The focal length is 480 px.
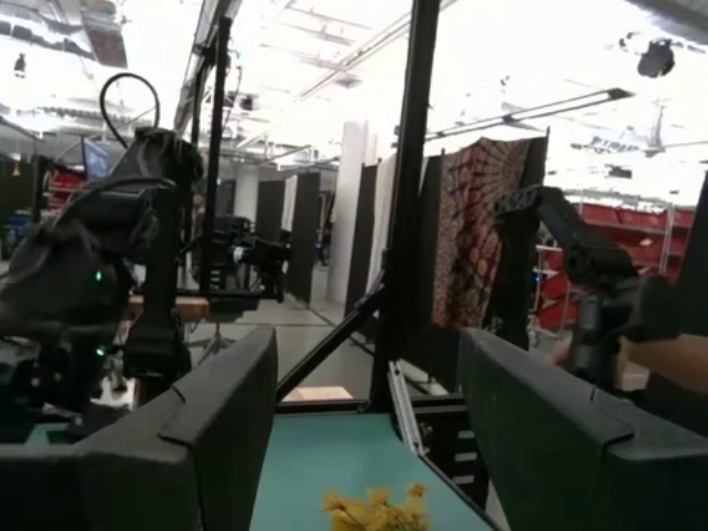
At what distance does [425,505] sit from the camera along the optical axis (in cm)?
57.0

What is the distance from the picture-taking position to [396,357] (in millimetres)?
813

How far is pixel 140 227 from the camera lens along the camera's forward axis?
42.8 cm

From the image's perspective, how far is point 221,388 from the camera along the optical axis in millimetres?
72

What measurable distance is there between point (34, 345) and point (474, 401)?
15.36 inches

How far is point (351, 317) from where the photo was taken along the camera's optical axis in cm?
79.0

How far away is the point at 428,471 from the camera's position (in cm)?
65.7

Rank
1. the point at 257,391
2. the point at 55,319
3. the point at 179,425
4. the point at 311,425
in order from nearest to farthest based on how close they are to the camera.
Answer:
the point at 179,425, the point at 257,391, the point at 55,319, the point at 311,425

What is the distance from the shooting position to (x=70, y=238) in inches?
14.12

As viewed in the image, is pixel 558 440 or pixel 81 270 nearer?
pixel 558 440

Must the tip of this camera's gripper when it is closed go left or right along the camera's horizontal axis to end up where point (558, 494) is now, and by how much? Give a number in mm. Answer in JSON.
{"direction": "right", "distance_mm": 25}

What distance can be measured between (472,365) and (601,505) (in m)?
0.038

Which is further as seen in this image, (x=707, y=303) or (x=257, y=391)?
(x=707, y=303)

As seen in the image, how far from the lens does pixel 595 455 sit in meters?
0.063

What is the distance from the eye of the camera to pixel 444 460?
849 mm

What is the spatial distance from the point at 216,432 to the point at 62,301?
0.364 meters

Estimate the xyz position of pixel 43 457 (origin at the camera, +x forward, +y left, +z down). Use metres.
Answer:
(0.034, 0.023, 0.015)

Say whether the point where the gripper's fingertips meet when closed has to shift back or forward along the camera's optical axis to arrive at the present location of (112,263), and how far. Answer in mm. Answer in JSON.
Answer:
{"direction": "forward", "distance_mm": 291}

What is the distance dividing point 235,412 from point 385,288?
2.400 feet

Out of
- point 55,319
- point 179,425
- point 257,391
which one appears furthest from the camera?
point 55,319

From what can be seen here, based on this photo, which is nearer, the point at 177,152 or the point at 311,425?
the point at 177,152

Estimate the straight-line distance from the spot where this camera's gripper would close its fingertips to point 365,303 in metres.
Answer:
0.684

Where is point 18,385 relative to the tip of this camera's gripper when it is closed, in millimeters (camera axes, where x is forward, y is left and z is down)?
(261, 277, 78)

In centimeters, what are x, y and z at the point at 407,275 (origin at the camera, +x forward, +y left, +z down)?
(80.6, -8.9, 1.6)

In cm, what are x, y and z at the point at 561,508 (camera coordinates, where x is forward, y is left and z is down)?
(7.0, -3.0, 3.5)

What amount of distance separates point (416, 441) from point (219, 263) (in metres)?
1.330
